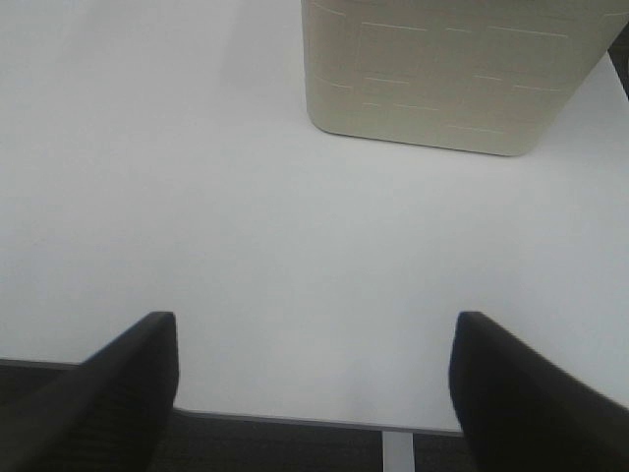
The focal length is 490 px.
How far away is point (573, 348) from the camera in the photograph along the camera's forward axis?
1.106 ft

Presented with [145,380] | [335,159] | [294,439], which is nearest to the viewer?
[145,380]

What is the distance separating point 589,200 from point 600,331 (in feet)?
0.376

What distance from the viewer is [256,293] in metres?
0.354

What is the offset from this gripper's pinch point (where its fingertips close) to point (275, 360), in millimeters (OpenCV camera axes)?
(-26, 63, 209)

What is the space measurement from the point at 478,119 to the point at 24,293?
35.8 centimetres

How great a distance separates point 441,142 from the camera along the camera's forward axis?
16.43 inches

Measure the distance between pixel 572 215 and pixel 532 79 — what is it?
12.4cm

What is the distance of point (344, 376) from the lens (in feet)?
1.064

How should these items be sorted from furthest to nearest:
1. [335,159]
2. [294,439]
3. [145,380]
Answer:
[335,159] > [294,439] > [145,380]

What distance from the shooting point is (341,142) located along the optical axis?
0.432 metres

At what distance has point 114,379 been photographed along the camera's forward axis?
0.281 ft

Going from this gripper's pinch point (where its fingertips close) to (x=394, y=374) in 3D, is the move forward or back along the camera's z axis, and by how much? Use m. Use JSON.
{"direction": "forward", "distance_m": 0.205}

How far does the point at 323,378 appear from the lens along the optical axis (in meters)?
0.323

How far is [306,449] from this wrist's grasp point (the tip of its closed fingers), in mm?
216

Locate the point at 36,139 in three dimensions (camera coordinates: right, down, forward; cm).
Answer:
(-24.0, -6.9, 42.9)

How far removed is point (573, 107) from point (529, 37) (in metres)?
0.195

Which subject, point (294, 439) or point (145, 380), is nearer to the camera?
point (145, 380)

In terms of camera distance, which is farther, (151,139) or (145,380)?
(151,139)

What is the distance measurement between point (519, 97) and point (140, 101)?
32.3cm

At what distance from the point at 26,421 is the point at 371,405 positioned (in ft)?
0.885

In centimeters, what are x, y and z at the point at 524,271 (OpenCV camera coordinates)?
(15.6, 3.9, 36.8)

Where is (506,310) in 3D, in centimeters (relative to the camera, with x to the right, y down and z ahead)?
(13.7, 6.5, 35.2)

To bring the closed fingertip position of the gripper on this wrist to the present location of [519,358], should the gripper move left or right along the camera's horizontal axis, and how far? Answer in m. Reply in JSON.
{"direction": "right", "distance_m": 0.038}

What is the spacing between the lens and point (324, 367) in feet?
1.072

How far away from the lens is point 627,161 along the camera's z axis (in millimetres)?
428
